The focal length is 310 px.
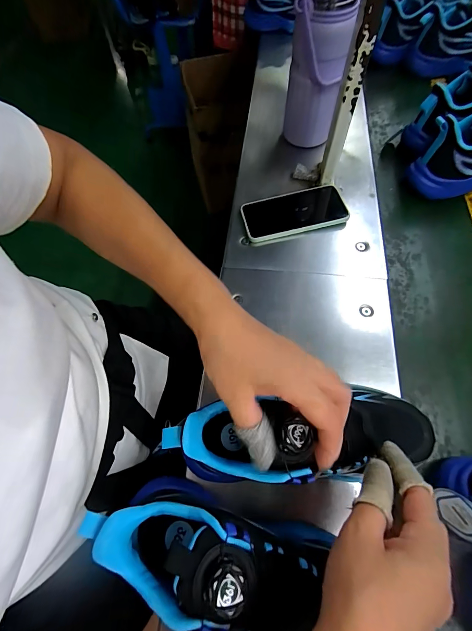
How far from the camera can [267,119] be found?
654 millimetres

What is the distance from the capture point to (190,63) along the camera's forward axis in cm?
107.6

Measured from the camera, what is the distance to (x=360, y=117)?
579mm

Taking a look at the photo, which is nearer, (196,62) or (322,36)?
(322,36)

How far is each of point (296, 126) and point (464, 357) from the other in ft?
1.491

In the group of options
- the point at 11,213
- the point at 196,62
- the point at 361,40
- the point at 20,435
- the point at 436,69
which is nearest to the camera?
the point at 20,435

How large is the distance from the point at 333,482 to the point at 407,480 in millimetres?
116

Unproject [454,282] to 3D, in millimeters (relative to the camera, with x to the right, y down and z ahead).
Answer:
(318, -51, 455)

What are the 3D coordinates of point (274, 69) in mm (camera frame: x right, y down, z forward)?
(92, -591, 692)

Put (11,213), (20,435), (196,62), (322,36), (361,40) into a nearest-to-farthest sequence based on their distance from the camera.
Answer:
(20,435) < (11,213) < (361,40) < (322,36) < (196,62)

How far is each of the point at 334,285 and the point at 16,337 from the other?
38.2 centimetres

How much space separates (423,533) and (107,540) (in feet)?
0.702

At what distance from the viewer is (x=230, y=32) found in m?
1.125

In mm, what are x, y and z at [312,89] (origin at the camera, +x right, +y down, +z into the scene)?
(119, -355, 456)

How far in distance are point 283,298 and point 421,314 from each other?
193mm

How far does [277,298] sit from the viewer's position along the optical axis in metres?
0.436

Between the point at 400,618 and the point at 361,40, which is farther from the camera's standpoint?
the point at 361,40

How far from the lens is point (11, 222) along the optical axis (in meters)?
0.195

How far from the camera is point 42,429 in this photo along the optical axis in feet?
0.580

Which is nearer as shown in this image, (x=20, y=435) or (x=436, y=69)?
(x=20, y=435)

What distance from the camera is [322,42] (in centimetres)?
41.7

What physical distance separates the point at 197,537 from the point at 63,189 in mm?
289

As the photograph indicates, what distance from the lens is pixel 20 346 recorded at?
163 millimetres
